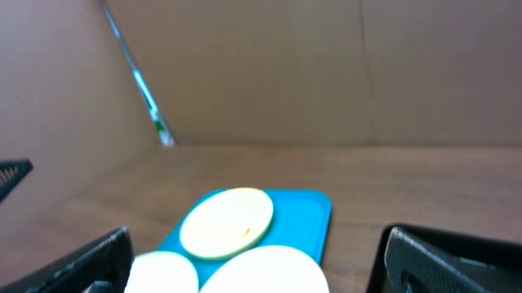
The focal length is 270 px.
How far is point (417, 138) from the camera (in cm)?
59.6
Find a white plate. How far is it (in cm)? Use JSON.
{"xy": [225, 224], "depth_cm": 53.0}
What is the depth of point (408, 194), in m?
0.473
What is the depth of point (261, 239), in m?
0.467
